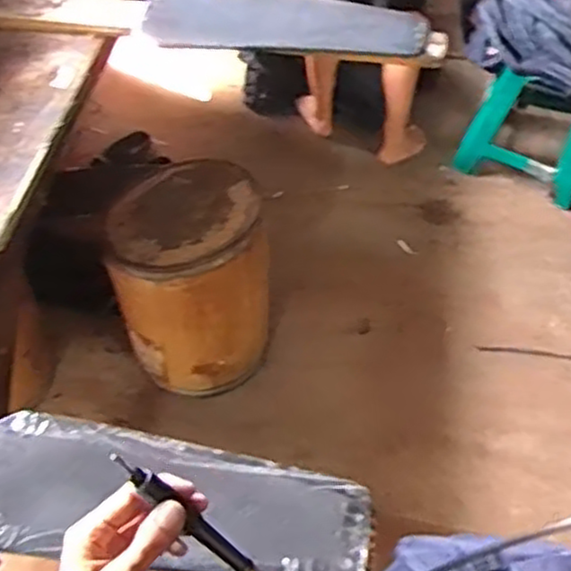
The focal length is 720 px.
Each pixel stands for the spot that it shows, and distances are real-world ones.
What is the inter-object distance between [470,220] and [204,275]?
1.183m

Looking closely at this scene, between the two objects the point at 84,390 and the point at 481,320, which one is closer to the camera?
the point at 84,390

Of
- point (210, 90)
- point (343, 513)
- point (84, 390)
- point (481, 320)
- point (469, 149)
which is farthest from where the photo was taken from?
point (210, 90)

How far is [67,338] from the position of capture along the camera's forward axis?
80.63 inches

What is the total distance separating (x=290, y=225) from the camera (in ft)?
7.865

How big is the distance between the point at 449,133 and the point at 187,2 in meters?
1.349

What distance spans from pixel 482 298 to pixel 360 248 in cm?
41.2

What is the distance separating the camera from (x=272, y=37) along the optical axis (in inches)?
55.86

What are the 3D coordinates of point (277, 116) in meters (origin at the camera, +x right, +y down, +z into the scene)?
(-0.030, -0.664, 2.807)

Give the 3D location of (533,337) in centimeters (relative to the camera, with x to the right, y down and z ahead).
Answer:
(73.4, 15.2, 215.8)

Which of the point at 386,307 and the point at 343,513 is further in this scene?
the point at 386,307

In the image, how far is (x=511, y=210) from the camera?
8.015 ft

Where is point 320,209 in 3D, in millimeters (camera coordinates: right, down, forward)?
(119, -261, 2474)

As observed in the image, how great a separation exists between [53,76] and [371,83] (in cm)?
129.0

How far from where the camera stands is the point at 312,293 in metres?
2.219

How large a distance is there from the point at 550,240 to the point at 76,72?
1628mm

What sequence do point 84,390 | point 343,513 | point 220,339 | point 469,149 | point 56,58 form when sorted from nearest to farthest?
1. point 343,513
2. point 56,58
3. point 220,339
4. point 84,390
5. point 469,149

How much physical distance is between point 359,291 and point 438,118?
72.0 cm

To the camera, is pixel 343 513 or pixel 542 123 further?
pixel 542 123

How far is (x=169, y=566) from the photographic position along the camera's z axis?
74.2 cm

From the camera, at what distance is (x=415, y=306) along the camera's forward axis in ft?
7.244

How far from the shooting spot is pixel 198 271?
1.565 metres

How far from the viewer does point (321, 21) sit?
1.434 meters
